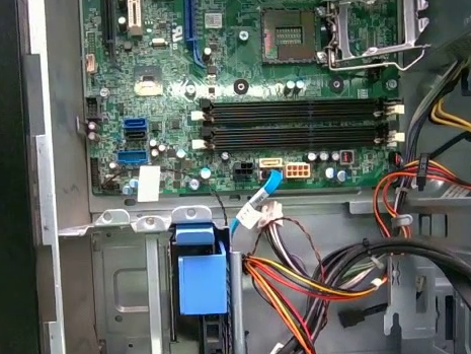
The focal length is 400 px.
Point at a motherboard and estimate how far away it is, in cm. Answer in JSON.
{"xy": [212, 84], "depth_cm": 30.6}
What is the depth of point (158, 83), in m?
0.305
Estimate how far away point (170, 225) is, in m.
0.175
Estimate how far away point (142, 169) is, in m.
0.254
